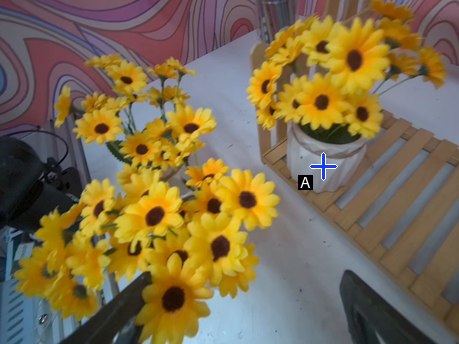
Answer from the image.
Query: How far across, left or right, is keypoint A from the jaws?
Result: right: 81 mm
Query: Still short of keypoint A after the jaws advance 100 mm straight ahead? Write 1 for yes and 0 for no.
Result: 1
